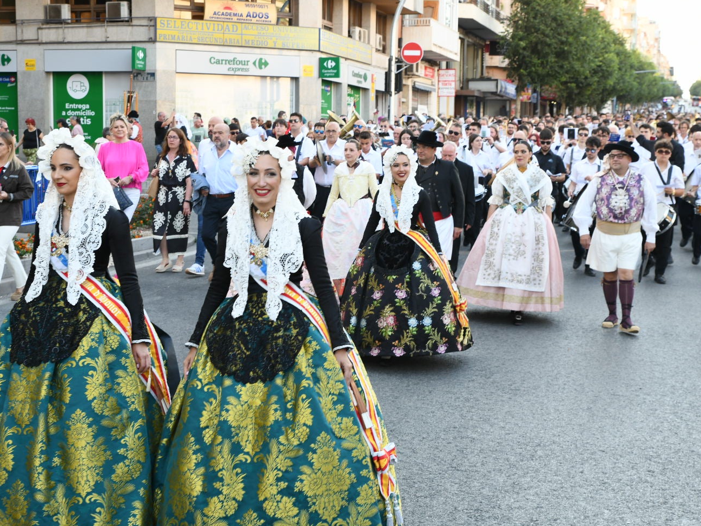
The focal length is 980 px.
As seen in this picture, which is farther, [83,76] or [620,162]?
[83,76]

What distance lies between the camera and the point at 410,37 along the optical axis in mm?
43963

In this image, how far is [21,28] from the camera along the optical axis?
30920 mm

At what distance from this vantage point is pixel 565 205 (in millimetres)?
16874

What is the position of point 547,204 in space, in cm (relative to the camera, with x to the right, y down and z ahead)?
(203, -60, 1022)

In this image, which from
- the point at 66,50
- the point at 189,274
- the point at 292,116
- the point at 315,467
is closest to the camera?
the point at 315,467

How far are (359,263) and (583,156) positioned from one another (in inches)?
406

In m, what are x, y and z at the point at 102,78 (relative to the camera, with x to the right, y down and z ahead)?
(-7.76, -5.76, 30.55)

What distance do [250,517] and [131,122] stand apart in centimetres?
1624

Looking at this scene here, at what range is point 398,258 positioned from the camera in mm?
7924

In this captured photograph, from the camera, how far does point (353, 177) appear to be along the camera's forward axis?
1137 cm

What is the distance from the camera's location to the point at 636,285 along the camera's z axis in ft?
41.2

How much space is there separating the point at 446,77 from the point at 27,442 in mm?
25728

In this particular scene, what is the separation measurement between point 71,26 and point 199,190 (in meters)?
20.5

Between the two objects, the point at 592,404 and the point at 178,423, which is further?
the point at 592,404

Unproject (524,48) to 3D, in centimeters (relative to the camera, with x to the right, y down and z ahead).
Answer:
(1054, -1297, 5978)

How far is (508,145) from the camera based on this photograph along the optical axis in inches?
799

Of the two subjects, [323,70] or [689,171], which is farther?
[323,70]

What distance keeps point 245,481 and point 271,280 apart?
2.80 ft

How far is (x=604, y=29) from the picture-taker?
3075 inches

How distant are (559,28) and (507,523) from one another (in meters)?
56.9

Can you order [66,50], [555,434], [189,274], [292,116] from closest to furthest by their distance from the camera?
[555,434] < [189,274] < [292,116] < [66,50]

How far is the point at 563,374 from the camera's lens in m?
7.72
